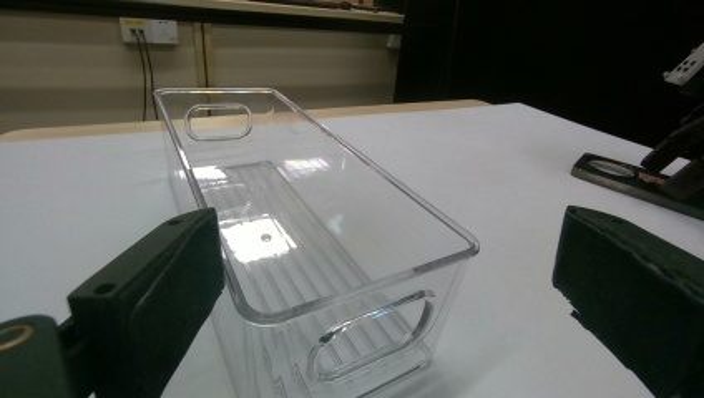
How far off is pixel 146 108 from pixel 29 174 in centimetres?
121.4

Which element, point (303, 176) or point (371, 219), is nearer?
point (371, 219)

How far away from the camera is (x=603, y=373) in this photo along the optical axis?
186mm

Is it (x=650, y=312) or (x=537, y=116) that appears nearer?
(x=650, y=312)

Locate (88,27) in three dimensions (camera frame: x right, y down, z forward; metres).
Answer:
(-0.840, -0.549, 1.143)

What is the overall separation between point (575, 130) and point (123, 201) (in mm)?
653

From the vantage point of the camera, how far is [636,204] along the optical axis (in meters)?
0.371

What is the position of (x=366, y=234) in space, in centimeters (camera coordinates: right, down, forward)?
(1.0, 2.3, 22.4)

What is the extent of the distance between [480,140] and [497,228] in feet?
0.749

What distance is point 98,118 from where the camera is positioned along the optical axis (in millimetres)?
1269

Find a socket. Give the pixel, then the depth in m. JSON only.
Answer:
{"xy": [151, 30], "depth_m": 1.241}

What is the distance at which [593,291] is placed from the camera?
7.8 cm

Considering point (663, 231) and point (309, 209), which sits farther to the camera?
point (663, 231)

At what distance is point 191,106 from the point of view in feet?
0.975

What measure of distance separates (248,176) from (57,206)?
0.141 meters

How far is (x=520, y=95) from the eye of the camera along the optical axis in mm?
1463

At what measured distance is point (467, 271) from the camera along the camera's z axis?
24.8 cm

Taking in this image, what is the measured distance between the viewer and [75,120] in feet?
4.035
